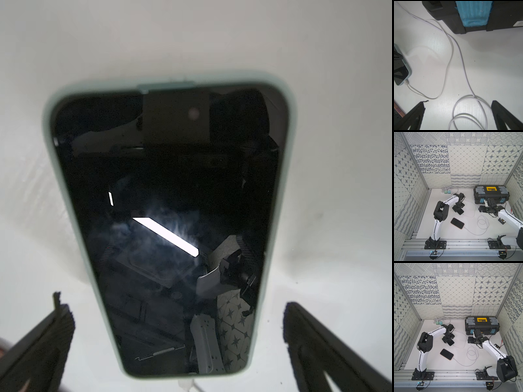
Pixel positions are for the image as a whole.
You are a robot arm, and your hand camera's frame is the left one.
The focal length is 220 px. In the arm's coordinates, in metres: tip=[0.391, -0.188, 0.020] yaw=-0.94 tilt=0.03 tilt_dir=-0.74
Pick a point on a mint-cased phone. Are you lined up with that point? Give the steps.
Mint-cased phone: at (167, 221)
Where the gripper would land: (179, 294)
Gap right in the image ≈ -0.004 m
Gap up in the image ≈ 0.040 m
Image right, in the arm's axes = (cos(yaw), sin(yaw)) = (cos(-0.94), sin(-0.94)) = (0.590, -0.808)
Image up, in the arm's axes = (-sin(yaw), cos(yaw)) = (0.808, 0.590)
Move = gap right × image right + gap up × image up = -0.004 × (0.590, -0.808) + 0.040 × (0.808, 0.590) = (0.030, 0.027) m
New position = tip + move = (0.391, -0.188) + (0.030, 0.027) = (0.421, -0.161) m
Length of the move = √(0.030² + 0.027²) = 0.040 m
Lined up (within 0.02 m)? 0.040 ≥ 0.02, so no
